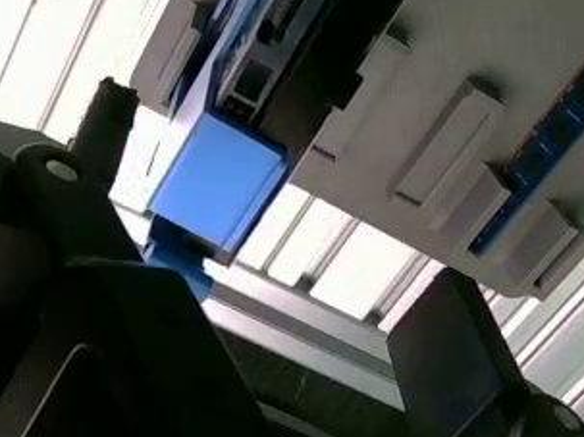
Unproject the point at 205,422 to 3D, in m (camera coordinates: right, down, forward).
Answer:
(-0.008, 0.020, 0.073)

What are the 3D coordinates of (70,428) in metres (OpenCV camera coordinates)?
(-0.025, 0.023, 0.082)

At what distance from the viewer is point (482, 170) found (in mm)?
329

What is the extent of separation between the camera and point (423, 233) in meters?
0.345

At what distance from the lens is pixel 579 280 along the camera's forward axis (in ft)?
1.217

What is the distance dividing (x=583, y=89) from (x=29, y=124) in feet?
0.739

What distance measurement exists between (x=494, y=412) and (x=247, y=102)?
0.260 feet

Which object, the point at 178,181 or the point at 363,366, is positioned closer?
the point at 178,181

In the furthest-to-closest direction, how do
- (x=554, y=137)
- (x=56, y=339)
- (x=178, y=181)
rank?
(x=554, y=137)
(x=178, y=181)
(x=56, y=339)

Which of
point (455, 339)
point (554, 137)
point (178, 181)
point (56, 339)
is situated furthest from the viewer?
point (554, 137)

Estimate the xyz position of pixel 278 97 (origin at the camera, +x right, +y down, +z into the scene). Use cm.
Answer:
(-0.3, -2.5, 16.1)

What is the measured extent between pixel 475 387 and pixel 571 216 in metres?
0.235

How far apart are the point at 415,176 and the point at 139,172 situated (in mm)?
118

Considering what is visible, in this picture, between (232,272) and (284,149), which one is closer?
(284,149)

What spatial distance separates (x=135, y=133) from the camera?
0.323 meters

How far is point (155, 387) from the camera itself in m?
0.074

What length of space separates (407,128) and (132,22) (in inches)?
4.70

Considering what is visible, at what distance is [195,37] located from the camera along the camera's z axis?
29.1cm

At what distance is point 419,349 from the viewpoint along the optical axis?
154mm

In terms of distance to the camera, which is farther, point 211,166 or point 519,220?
point 519,220

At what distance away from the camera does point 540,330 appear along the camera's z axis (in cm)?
38.4

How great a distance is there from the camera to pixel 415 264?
36.2cm

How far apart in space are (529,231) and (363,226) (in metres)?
0.072
